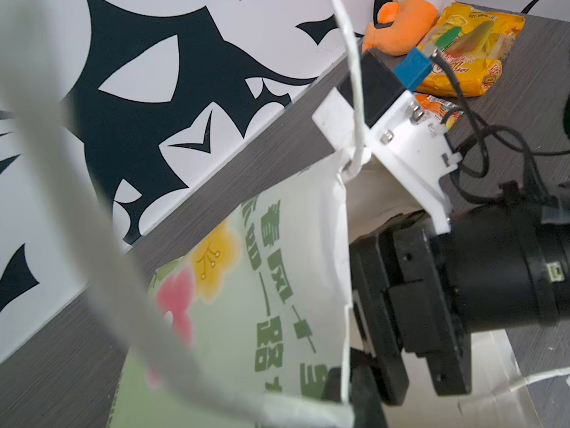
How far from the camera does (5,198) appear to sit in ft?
1.41

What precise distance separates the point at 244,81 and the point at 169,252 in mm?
281

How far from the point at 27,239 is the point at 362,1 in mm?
657

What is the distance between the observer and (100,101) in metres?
0.44

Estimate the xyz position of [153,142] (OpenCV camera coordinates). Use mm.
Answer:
(-183, -98, 496)

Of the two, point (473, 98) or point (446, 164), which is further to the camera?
point (473, 98)

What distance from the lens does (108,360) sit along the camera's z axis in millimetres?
414

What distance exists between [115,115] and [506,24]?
572 millimetres

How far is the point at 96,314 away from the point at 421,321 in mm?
460

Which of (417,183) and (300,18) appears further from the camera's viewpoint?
(300,18)

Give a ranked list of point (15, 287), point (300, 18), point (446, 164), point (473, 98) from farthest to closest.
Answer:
point (300, 18) → point (15, 287) → point (473, 98) → point (446, 164)

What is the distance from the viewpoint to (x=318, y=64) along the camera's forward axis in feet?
1.98

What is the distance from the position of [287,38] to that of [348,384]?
22.41 inches

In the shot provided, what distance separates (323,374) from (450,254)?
0.253 feet

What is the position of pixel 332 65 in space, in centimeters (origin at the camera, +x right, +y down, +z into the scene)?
(10.3, -28.5, 61.9)

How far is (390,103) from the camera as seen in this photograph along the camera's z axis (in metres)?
0.14

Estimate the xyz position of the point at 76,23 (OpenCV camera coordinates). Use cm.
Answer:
(-22.4, -19.8, 39.4)

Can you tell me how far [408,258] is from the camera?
4.73 inches

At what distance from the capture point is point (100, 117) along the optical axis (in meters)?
0.45

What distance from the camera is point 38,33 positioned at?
383 mm

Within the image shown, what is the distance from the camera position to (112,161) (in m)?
0.48

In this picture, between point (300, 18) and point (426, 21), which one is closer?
point (426, 21)

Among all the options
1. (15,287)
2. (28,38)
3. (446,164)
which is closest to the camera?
(446,164)
